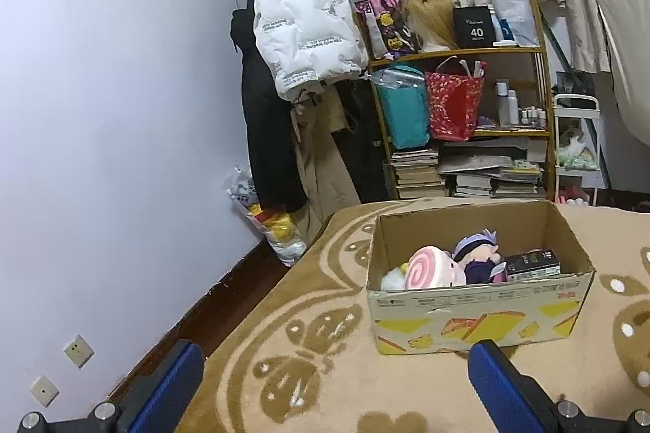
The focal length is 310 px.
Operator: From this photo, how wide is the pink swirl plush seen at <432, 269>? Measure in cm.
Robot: 5.7 cm
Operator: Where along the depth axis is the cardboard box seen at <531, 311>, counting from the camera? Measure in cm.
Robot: 28.0 cm
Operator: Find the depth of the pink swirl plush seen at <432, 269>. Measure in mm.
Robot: 310 mm
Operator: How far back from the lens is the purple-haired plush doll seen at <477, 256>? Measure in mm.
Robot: 347 mm
